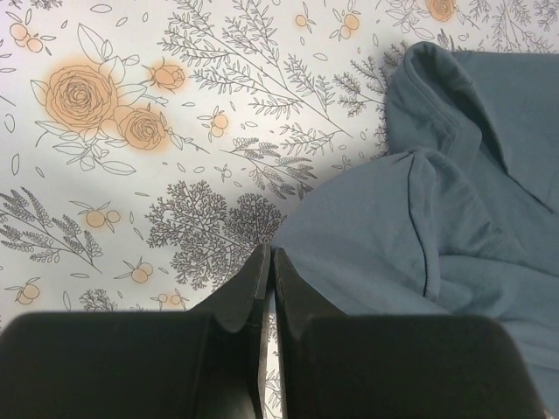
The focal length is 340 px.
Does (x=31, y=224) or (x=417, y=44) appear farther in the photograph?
(x=417, y=44)

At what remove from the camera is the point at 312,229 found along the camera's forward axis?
8.82 inches

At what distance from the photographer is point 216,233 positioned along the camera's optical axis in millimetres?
246

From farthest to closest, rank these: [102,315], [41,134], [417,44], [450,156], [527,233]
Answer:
[527,233] > [450,156] > [417,44] > [41,134] > [102,315]

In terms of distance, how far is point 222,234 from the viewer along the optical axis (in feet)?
0.81

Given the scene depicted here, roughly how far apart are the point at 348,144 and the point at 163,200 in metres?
0.15

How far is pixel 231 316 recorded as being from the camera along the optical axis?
75 mm

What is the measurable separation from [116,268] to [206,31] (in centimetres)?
17.3

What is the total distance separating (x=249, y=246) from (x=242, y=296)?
166 millimetres

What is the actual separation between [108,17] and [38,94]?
65 mm

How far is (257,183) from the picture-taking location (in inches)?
9.98

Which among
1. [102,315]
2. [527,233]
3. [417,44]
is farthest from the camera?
[527,233]

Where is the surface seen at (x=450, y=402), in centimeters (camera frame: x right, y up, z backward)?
(1.4, -1.6, -2.8)

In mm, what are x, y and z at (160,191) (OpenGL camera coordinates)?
(-81, 12, -233)

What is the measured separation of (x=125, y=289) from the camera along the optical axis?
0.23 metres

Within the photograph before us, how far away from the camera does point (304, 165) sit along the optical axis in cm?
26.4

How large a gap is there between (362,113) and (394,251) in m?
0.11

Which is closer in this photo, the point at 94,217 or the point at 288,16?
the point at 94,217

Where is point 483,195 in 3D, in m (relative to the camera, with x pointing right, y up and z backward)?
(0.184, 0.013, -0.310)

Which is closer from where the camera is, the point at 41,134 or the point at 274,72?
the point at 41,134

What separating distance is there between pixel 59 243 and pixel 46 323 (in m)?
0.22

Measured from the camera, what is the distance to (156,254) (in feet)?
0.77

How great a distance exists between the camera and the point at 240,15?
24.1 cm
